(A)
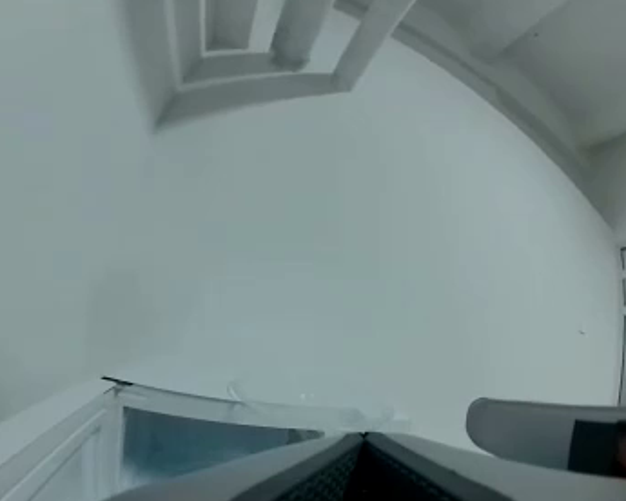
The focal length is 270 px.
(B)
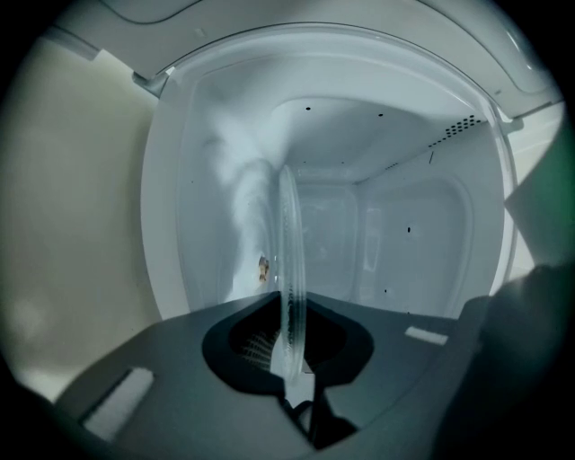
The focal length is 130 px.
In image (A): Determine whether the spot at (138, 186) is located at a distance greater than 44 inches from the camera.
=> no
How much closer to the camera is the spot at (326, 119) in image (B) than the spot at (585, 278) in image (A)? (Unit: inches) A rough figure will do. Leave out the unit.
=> 46
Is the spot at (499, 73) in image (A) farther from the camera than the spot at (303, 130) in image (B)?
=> yes
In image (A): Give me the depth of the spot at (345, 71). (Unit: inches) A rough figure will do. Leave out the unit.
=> 37
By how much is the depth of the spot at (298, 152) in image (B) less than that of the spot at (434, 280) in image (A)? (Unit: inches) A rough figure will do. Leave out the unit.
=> 29
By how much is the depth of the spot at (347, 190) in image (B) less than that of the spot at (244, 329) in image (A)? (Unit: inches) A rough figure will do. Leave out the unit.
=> 17
